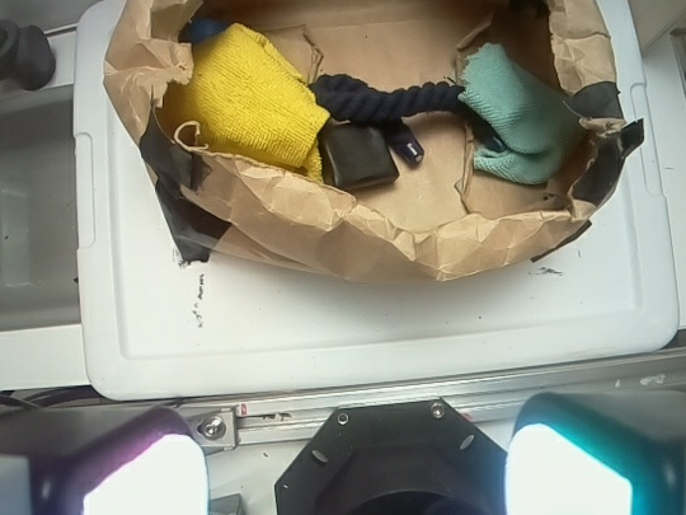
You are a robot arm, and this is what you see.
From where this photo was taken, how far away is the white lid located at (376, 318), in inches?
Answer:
~10.8 in.
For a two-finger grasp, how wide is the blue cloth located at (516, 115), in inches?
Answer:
~3.1 in.
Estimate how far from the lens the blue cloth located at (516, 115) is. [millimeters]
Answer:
~260 mm.
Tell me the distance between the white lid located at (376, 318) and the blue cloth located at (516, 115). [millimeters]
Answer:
~157 mm.
